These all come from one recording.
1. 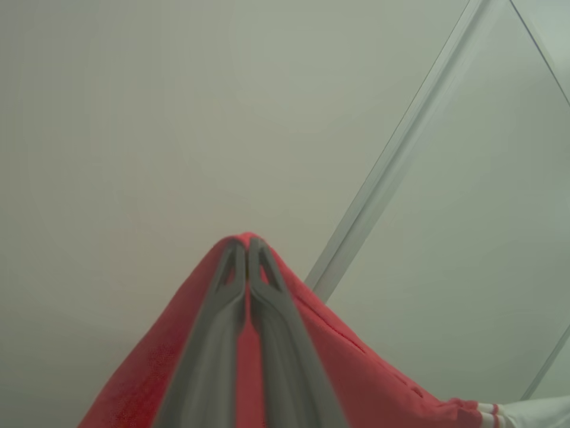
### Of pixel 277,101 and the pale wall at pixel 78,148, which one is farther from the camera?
Pixel 277,101.

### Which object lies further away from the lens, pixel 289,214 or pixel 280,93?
Pixel 289,214.

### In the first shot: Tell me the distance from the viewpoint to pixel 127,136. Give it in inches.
12.5 inches.

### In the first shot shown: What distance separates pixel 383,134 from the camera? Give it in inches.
18.7 inches.

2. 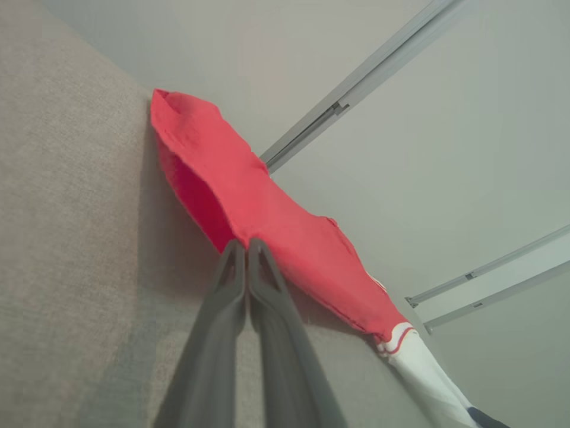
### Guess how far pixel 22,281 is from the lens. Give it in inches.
3.9 inches.

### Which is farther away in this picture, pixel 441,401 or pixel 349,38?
Pixel 349,38.

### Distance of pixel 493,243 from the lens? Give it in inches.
43.9 inches.

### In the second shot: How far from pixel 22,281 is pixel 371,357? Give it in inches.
12.7 inches.

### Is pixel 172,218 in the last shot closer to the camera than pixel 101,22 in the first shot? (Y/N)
Y.

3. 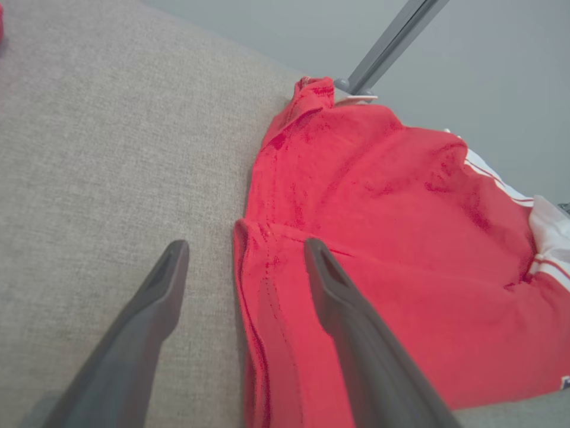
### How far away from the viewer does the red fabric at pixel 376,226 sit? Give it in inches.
7.9 inches.

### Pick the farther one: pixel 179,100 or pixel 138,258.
Pixel 179,100.

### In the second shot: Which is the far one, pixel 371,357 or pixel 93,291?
Pixel 371,357.

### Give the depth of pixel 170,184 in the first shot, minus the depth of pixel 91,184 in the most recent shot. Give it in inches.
9.3 inches.

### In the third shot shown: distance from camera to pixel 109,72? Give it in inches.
6.2 inches.

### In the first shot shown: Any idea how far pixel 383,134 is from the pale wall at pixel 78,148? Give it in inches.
16.7 inches.

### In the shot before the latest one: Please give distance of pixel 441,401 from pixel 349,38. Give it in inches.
24.7 inches.

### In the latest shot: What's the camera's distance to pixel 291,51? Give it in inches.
23.5 inches.

